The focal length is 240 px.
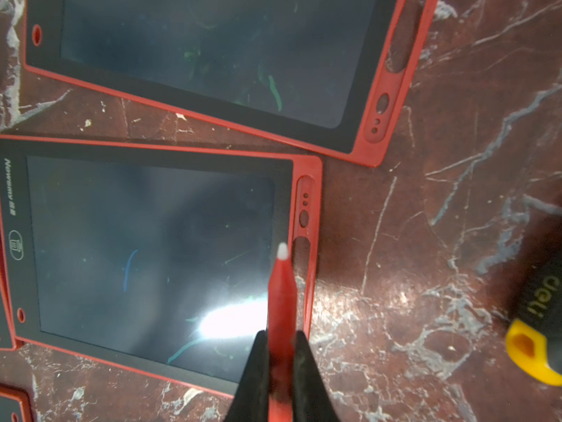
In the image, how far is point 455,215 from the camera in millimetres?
116

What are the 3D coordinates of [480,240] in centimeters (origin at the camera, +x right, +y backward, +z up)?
(9.7, -11.6, -1.3)

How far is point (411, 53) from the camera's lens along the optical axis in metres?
0.11

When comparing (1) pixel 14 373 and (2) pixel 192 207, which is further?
(1) pixel 14 373

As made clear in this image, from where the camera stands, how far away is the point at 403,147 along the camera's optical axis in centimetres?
11.6

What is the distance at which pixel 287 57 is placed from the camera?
0.12 metres

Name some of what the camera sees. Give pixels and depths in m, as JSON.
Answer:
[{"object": "red-framed writing tablet", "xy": [151, 255], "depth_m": 0.149}, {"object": "black-and-yellow utility knife", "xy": [550, 328], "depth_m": 0.096}, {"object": "red stylus", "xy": [281, 293], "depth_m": 0.073}]

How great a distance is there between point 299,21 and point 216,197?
93 mm

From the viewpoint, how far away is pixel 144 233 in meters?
0.15

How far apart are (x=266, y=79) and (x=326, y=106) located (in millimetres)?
33

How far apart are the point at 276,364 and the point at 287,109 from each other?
0.343 ft

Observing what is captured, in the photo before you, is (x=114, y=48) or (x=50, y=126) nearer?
(x=114, y=48)

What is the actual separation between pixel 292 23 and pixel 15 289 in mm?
257

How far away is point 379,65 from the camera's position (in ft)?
0.36

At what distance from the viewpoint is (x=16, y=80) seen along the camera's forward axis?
155mm

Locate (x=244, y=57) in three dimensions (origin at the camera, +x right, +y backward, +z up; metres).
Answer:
(-0.019, -0.121, 0.074)

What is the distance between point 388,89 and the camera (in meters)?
0.11

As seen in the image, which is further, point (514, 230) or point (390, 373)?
point (390, 373)
